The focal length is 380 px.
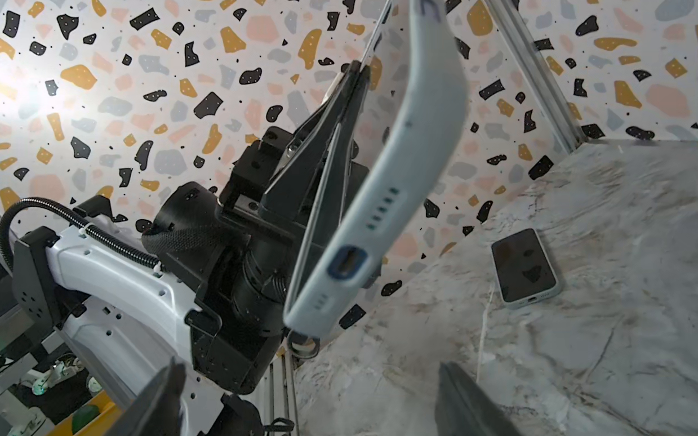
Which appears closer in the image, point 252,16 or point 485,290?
point 485,290

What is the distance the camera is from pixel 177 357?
0.419m

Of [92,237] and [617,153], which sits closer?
[92,237]

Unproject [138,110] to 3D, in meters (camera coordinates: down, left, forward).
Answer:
(-0.196, 0.410, 0.680)

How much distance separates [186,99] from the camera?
696 mm

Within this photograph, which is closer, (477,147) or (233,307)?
(233,307)

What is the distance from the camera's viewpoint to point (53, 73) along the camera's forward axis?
2.089 feet

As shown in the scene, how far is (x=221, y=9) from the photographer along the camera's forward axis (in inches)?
26.84

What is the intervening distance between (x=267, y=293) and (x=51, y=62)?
70.8 cm

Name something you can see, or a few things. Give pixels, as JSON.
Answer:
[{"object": "charging port", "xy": [346, 262]}]

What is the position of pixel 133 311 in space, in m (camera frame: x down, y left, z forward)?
(0.076, 0.191, 0.329)

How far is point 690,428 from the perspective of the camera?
355mm

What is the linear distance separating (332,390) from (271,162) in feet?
1.619

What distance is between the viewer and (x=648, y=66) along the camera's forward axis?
0.619 meters

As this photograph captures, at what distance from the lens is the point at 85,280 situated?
0.336 metres

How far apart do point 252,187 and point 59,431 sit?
3.211ft

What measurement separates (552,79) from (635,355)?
553 mm

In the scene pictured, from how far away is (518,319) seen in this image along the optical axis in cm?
53.9
